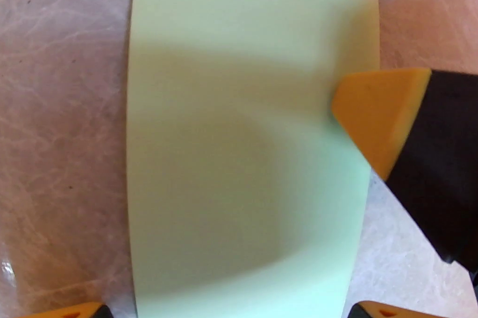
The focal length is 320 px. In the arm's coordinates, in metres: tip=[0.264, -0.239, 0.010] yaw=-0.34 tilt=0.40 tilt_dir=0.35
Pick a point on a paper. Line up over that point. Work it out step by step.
Paper: pixel (253, 9)
Where the gripper would land: (193, 288)
Offset right in the picture ~ 0.022 m
Offset up in the picture ~ 0.094 m
Picture right, in the arm's axes = (cos(yaw), sin(yaw)) = (cos(-0.34), sin(-0.34)) = (0.943, -0.333)
Picture up, in the arm's axes = (-sin(yaw), cos(yaw)) = (0.333, 0.943)
Move = offset right * picture right + offset up * picture up = 0.022 * (0.943, -0.333) + 0.094 * (0.333, 0.943) = (0.052, 0.081) m
New position = tip + move = (0.264, -0.239) + (0.052, 0.081) = (0.316, -0.158) m
Distance to move = sqrt(0.052**2 + 0.081**2) = 0.096 m
Already lined up (within 0.02 m)? 0.096 >= 0.02, so no
